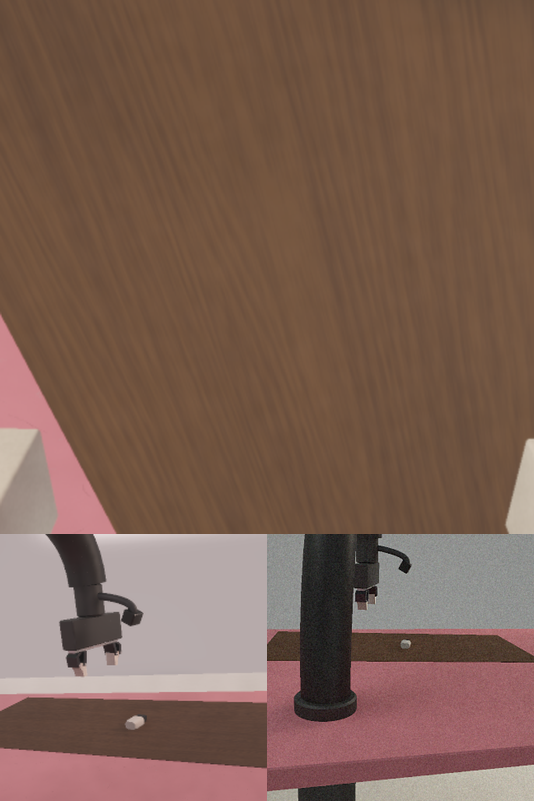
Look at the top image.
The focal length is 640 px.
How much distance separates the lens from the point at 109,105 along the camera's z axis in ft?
0.59

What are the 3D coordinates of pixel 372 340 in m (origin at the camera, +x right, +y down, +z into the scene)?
(0.035, 0.024, 0.207)

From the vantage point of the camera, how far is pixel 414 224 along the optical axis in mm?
189

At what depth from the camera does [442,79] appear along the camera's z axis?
0.560 feet

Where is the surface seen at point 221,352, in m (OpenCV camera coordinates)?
(-0.015, 0.029, 0.212)

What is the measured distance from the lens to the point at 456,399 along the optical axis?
21.5cm

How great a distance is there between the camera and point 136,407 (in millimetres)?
223

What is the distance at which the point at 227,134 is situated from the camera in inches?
7.10

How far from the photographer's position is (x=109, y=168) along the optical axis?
18.7 cm

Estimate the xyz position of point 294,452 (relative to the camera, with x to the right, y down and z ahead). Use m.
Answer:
(0.010, 0.067, 0.229)

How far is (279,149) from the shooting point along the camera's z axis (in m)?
0.18

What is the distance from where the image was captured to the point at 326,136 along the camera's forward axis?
179mm
